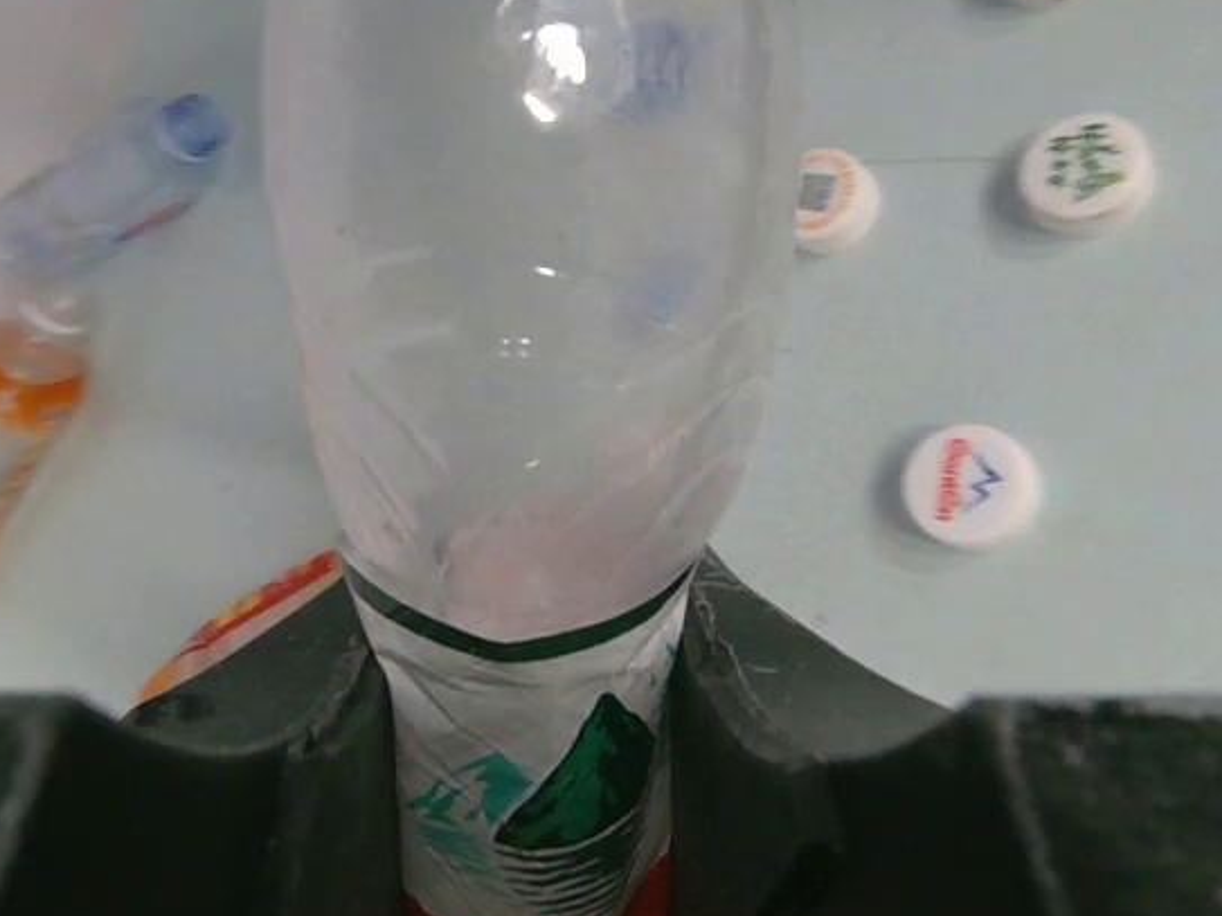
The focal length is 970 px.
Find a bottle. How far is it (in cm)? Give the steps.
Location: (138, 172)
Edge pixels: (76, 142), (143, 233)
Size in pixels = √((143 − 76)² + (233 − 142)²) = 113 px
True size ≈ 5.7 cm
Depth = focal length × true size ÷ size in pixels = 970 × 5.7 ÷ 113 = 48.9 cm
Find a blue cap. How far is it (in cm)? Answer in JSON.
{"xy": [190, 122], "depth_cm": 48.5}
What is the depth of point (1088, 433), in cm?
23.8
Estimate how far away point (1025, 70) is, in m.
0.268
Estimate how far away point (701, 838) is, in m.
0.089
